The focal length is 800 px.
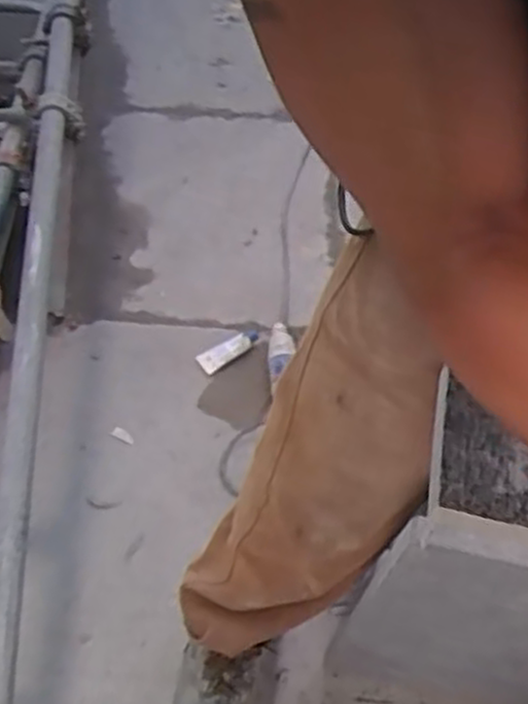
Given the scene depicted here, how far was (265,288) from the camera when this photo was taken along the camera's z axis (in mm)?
1396

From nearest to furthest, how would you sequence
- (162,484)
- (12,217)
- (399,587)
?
(399,587)
(162,484)
(12,217)

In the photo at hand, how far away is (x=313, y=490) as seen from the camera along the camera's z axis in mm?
645

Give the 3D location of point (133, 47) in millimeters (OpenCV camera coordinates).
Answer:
(-281, -653, 1699)

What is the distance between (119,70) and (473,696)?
1.339 metres

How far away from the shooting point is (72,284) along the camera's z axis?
52.11 inches

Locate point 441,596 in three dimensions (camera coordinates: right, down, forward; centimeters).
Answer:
(13.7, 18.9, 62.3)

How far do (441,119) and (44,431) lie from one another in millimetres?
1020

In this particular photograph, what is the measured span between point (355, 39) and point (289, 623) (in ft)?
2.392

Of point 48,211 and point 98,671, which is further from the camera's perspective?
point 48,211

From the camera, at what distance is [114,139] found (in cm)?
156.7

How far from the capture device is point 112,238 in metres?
1.407

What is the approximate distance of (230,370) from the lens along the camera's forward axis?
129.1 centimetres

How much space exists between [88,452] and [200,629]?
0.408m

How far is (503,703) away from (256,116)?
114.8cm

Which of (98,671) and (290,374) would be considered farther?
(98,671)

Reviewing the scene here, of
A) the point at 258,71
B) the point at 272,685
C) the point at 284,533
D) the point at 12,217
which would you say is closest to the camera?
the point at 284,533

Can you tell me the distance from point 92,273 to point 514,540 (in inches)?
43.21

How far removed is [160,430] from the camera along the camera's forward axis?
124.1 centimetres

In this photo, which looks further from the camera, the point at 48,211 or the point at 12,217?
the point at 12,217

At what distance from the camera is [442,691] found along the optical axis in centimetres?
104.0

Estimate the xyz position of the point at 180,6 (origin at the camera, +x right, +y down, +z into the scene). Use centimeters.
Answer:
(-18.7, -77.2, 177.3)

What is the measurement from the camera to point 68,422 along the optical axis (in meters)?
1.218
